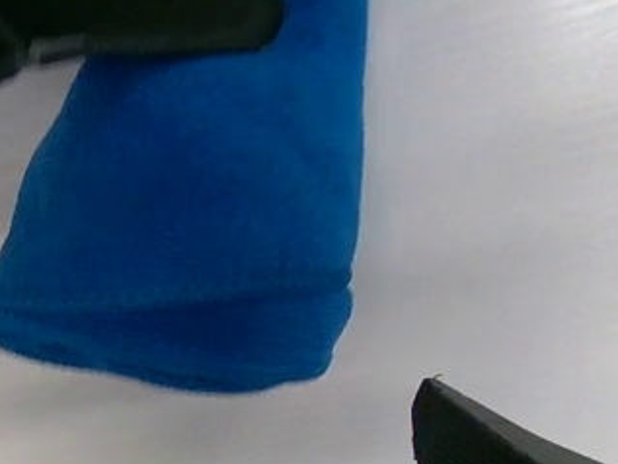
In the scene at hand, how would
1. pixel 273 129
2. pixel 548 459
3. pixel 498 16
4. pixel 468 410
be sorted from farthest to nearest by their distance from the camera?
pixel 498 16, pixel 273 129, pixel 468 410, pixel 548 459

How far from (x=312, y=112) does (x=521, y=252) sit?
0.295 ft

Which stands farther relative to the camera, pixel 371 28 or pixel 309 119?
pixel 371 28

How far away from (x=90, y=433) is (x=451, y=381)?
0.129 m

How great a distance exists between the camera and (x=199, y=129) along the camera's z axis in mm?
145

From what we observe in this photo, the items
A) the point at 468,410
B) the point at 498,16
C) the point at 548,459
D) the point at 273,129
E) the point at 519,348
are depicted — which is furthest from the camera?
the point at 519,348

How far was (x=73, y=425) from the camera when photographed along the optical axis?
0.266 m

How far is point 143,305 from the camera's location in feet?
0.471

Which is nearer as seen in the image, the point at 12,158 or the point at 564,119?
the point at 564,119

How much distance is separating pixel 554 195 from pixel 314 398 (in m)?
0.093

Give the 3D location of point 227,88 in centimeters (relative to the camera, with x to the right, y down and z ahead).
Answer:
(-1.6, -2.7, 14.7)

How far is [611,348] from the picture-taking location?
0.226 meters

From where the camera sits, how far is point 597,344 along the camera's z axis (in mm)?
227

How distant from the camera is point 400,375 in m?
0.238

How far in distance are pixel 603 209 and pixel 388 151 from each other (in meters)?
0.058

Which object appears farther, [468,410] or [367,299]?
[367,299]

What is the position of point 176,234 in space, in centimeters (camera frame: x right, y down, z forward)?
(-2.6, 0.0, 14.4)

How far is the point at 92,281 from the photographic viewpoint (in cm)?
14.4

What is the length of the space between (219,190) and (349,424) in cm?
12.7

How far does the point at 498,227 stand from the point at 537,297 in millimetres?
24

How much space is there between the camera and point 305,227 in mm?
148

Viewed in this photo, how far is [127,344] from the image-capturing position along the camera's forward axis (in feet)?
0.484

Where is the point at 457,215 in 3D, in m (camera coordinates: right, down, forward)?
(0.040, -0.004, 0.222)
